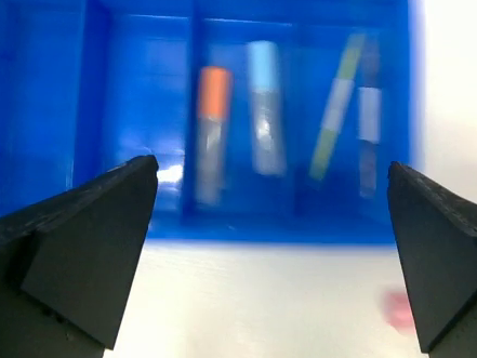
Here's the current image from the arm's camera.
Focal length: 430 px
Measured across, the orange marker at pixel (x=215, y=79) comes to twenty-three millimetres.
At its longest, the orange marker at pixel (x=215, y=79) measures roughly one hundred seventeen millimetres.
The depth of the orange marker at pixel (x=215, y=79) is three hundred sixty-seven millimetres.
